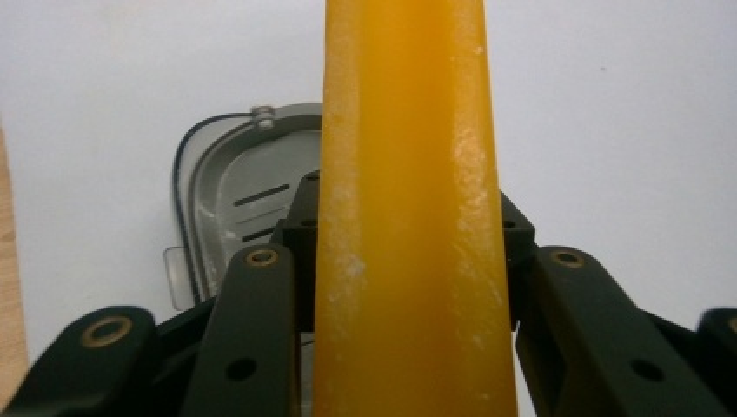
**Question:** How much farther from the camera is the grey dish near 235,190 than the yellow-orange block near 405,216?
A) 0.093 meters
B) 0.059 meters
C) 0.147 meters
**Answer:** A

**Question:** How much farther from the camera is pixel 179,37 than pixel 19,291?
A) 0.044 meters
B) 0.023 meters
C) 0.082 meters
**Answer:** A

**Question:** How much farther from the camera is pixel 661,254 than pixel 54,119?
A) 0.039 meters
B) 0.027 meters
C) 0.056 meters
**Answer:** A

